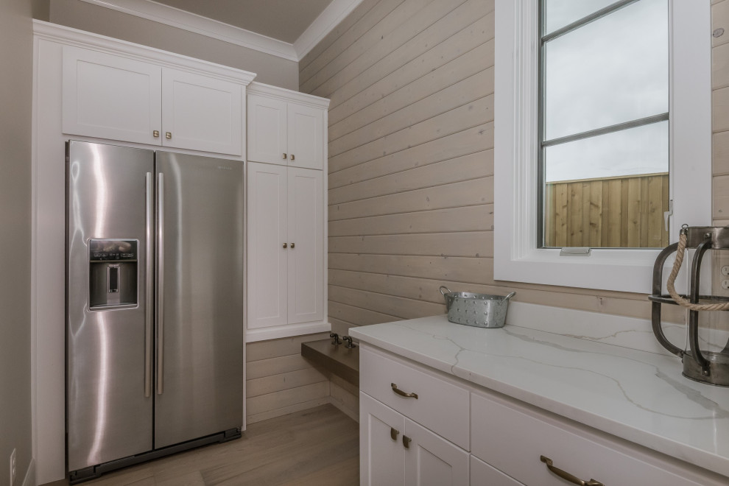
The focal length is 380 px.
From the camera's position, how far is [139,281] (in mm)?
2082

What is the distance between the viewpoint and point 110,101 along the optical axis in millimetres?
2111

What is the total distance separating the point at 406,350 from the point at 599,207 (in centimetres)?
92

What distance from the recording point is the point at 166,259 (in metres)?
2.16

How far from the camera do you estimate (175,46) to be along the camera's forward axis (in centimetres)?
295

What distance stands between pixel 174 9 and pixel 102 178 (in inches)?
66.7

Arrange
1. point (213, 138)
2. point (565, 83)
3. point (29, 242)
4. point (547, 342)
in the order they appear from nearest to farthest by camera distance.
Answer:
point (547, 342) < point (565, 83) < point (29, 242) < point (213, 138)

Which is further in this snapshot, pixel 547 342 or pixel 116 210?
pixel 116 210

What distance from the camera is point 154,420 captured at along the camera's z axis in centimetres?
213

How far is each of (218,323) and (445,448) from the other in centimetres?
167

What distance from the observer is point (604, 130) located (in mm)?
1406

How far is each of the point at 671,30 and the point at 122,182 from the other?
8.03 feet

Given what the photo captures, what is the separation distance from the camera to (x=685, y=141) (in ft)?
3.67

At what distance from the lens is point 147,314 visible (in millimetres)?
2096

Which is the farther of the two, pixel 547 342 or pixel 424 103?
pixel 424 103

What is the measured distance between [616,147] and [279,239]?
2.08 m

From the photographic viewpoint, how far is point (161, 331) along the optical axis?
2.13m

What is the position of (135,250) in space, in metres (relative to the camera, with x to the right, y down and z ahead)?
(-1.27, 0.04, 2.08)

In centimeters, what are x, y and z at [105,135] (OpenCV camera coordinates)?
(-145, -60, 210)

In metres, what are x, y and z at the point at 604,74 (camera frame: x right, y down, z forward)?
(0.90, -0.63, 1.42)

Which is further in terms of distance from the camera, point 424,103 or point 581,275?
point 424,103

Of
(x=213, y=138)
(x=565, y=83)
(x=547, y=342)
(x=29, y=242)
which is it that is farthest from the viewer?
(x=213, y=138)

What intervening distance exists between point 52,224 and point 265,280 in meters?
1.22
